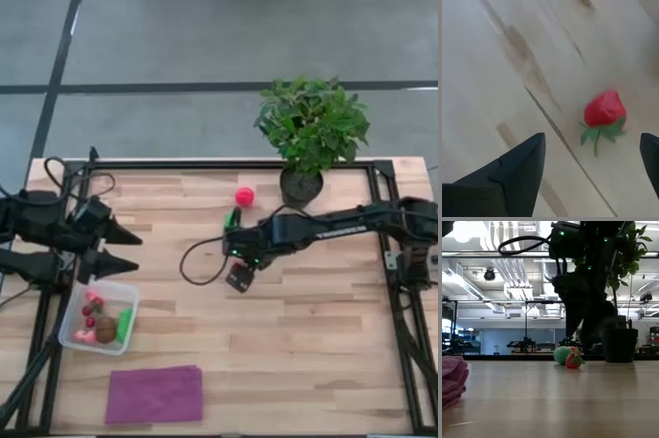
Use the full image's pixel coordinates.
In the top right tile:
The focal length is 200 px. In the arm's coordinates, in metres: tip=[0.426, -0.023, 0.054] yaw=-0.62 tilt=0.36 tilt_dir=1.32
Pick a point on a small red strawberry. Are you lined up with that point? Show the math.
Small red strawberry: pixel (605, 112)
Spot straight below the gripper: (600, 132)
Gap right in the picture ≈ 0.004 m
Gap up in the picture ≈ 0.014 m
Picture right, in the arm's axes = (cos(yaw), sin(yaw)) = (cos(-0.62), sin(-0.62)) = (0.814, -0.581)
Picture up, in the arm's axes = (-sin(yaw), cos(yaw)) = (0.581, 0.814)
Move = gap right * picture right + gap up * picture up = 0.004 * (0.814, -0.581) + 0.014 * (0.581, 0.814) = (0.011, 0.009) m
New position = tip + move = (0.426, -0.023) + (0.011, 0.009) = (0.437, -0.014) m
Distance to move = sqrt(0.011^2 + 0.009^2) = 0.014 m
Lined up (within 0.02 m)? 0.014 < 0.02, so yes
